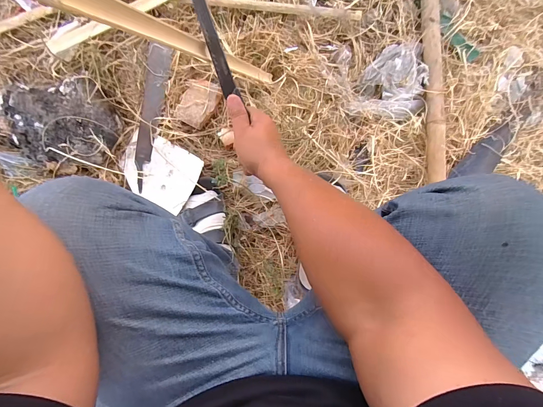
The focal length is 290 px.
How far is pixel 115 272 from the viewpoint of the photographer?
0.254 m

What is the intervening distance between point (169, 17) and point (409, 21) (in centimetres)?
52.0

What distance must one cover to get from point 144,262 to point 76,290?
67mm

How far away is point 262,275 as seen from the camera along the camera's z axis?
0.656 m

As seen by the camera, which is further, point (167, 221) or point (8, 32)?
point (8, 32)

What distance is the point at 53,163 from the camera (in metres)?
0.590

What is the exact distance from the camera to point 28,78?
25.05 inches

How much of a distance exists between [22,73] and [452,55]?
0.920 meters

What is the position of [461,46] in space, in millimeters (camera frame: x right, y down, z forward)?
(399, -330, 620)

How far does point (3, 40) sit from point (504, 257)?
94.8 centimetres

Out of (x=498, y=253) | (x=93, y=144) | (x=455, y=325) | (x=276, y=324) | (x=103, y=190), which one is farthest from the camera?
(x=93, y=144)

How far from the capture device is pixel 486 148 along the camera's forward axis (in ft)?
2.012

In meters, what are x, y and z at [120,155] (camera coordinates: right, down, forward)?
(-0.324, -0.104, 0.633)

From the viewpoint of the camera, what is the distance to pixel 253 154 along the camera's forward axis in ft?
1.289

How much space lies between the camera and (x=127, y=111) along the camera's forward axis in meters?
0.625

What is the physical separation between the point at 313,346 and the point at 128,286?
0.198 metres

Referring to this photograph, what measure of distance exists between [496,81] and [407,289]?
1.914 ft

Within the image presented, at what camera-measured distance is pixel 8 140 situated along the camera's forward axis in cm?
58.9

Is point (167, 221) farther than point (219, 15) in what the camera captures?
No

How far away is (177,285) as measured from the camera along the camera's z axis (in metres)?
0.286

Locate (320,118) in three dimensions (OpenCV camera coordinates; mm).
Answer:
(105, -183, 631)

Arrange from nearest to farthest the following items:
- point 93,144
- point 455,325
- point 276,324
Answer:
1. point 455,325
2. point 276,324
3. point 93,144

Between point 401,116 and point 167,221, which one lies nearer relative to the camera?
point 167,221
